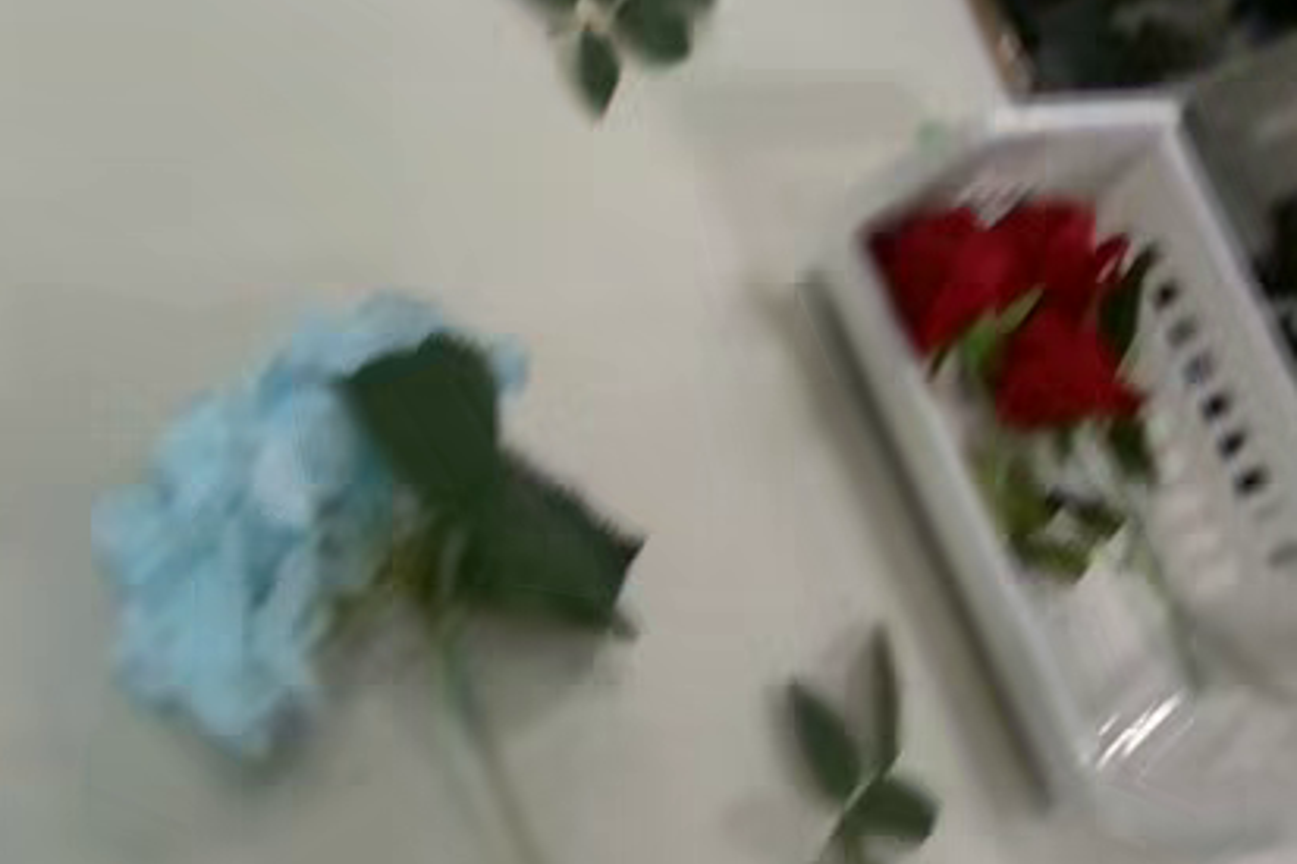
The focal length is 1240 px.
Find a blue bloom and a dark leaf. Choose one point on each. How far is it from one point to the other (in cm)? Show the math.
Blue bloom: at (230, 570), depth ≈ 33.6 cm
Dark leaf: at (434, 416), depth ≈ 35.3 cm
Gap in the image plane ≈ 6.9 cm
Depth gap = 35.3 - 33.6 = 1.7 cm
Straight-line distance = √(gap in the image plane² + depth gap²) = √(6.9² + 1.7²) = 7.1 cm
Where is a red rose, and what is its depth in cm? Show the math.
Position in the image: (1053, 369)
Edge pixels: (1056, 307), (1071, 426)
Apparent span = √((1071 - 1056)² + (426 - 307)²) = 120 px
Real span ≈ 6.6 cm
Depth = focal length × real span / apparent span = 1240 × 6.6 / 120 = 68.2 cm
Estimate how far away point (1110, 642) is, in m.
0.701
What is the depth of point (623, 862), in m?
0.455
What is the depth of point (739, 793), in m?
0.501
